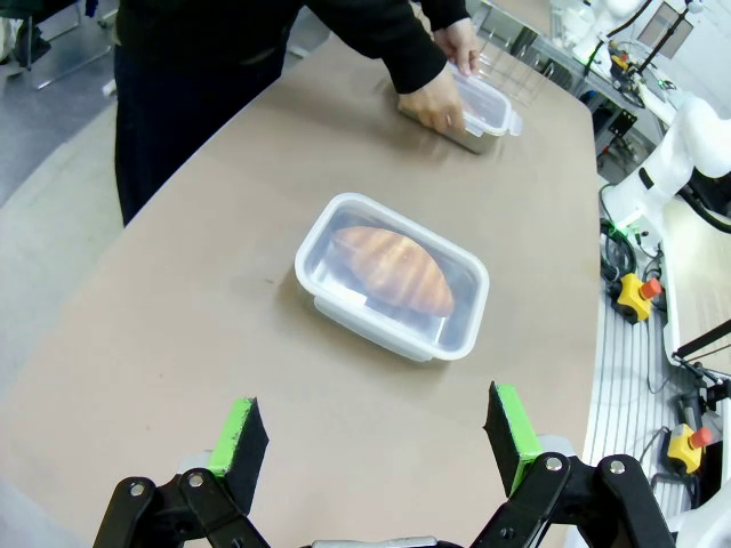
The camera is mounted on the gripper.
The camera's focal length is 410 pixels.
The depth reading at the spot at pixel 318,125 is 0.561 metres.
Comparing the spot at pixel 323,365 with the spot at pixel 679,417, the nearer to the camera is the spot at pixel 323,365.
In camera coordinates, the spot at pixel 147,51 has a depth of 0.461 metres.
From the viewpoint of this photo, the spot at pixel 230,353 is 0.374 metres away.
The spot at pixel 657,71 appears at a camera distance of 2.007 metres.
